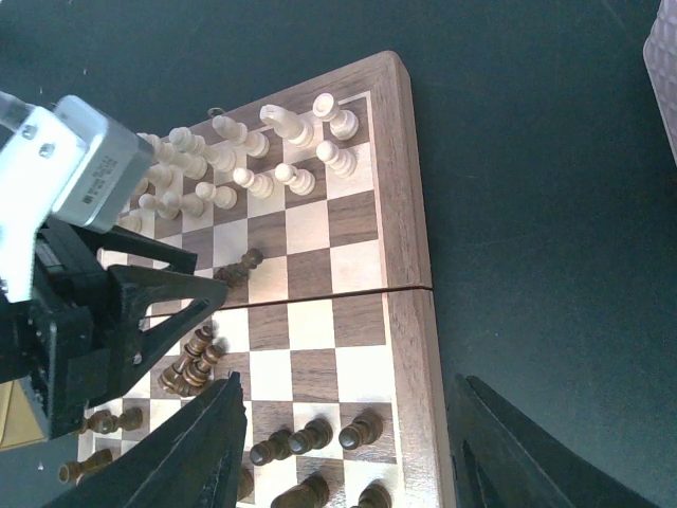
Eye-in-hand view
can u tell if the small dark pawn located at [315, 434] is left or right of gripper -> left
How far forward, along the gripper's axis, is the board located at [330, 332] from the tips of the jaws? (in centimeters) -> 12.2 centimeters
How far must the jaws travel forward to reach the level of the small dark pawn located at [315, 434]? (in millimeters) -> 84 millimeters
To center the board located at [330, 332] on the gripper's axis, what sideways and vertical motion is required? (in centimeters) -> 0.7 centimeters left, 7.2 centimeters down
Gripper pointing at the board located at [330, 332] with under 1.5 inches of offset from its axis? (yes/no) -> no
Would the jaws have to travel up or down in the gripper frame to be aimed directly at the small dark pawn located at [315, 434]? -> down
